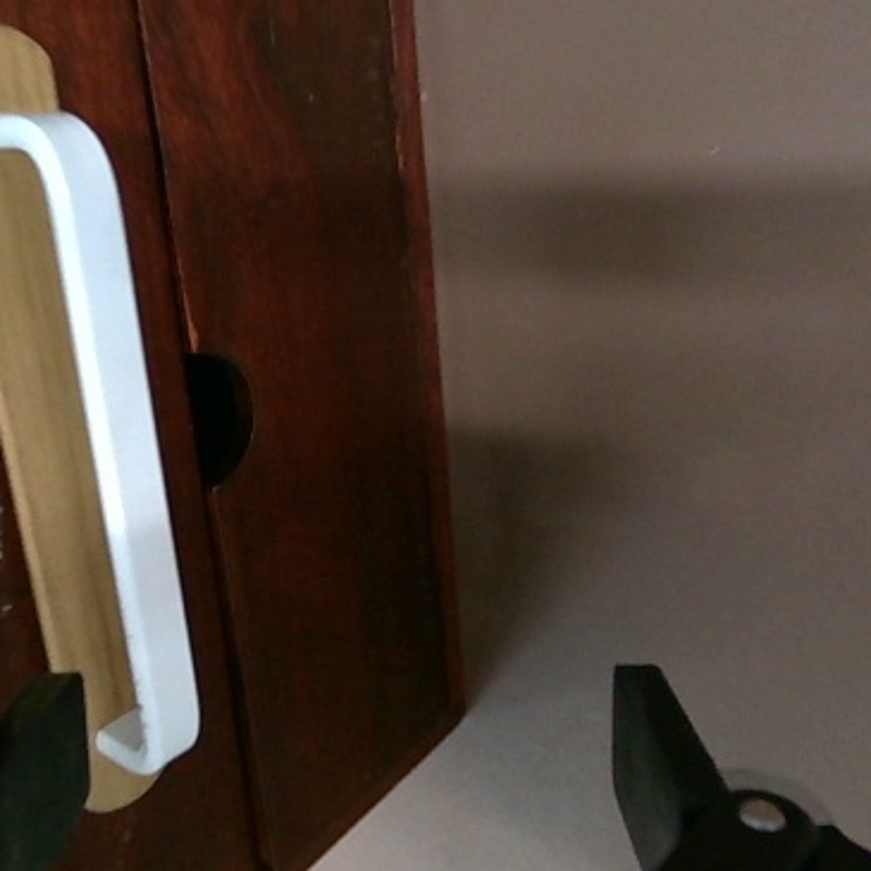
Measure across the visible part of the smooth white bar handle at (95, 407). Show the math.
Real span ≈ 16.0 cm
Opposite edges: (38, 115), (165, 764)
Span in pixels = √((165 - 38)² + (764 - 115)²) = 661 px
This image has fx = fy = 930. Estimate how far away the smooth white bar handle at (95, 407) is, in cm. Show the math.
Depth = focal length × real span / span in pixels = 930 × 16.0 / 661 = 22.5 cm
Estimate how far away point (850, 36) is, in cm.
23.5
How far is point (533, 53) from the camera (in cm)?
29.2
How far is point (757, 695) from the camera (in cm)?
30.3
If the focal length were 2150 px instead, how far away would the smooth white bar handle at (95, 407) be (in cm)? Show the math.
Depth = focal length × real span / span in pixels = 2150 × 16.0 / 661 = 52.0 cm
